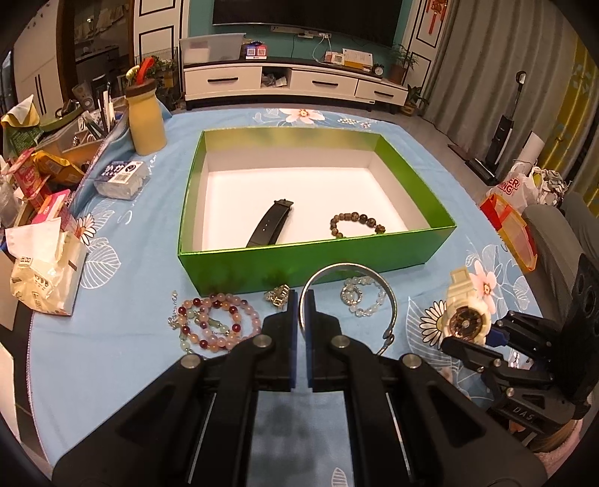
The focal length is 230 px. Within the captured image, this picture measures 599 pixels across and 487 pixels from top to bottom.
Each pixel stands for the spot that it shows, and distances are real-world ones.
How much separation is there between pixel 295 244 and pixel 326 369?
4.36 inches

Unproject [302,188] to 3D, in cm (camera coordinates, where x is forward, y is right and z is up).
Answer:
(32.5, 0.4, 7.1)

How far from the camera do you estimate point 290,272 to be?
20.1 centimetres

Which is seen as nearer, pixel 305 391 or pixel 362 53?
pixel 305 391

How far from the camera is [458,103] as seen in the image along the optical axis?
170.4cm

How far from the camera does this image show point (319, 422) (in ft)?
0.483

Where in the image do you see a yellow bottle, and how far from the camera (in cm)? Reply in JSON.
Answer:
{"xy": [146, 120], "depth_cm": 30.4}

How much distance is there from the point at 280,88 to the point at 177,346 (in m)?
1.919

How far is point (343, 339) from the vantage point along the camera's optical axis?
7.8cm

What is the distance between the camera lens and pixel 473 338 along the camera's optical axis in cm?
12.3

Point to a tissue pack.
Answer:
[44,270]

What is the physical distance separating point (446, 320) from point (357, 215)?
0.180 m

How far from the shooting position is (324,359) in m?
0.071

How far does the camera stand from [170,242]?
0.238 metres

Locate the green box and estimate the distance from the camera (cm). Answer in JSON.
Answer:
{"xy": [307, 263], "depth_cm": 19.4}

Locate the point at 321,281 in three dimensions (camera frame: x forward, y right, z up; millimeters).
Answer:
(232, 23, -45)

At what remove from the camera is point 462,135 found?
5.879ft

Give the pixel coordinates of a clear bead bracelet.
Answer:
[360,296]

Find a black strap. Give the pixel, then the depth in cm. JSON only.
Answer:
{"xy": [268, 224], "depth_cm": 23.5}

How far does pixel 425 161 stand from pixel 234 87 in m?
1.607

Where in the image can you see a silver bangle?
(389, 296)

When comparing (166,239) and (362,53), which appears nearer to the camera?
(166,239)
